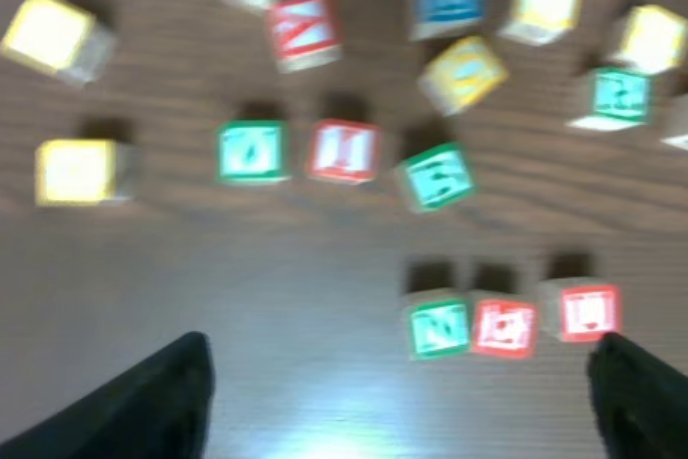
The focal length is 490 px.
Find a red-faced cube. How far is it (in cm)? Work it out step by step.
Position in the image: (342, 163)
Edges: (341, 180), (347, 122)
Apparent size = sqrt((347 - 341)^2 + (180 - 122)^2) = 58 px
Actual size ≈ 3.1 cm
Distance = focal length * actual size / apparent size = 490 * 3.1 / 58 = 26.2 cm
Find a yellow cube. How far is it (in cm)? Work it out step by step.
Position in the image: (462, 75)
Edges: (443, 52), (479, 98)
Apparent size = sqrt((479 - 443)^2 + (98 - 52)^2) = 58 px
Actual size ≈ 3.2 cm
Distance = focal length * actual size / apparent size = 490 * 3.2 / 58 = 27.0 cm
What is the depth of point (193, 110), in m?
0.280
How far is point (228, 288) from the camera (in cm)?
28.0
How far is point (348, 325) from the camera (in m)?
0.289
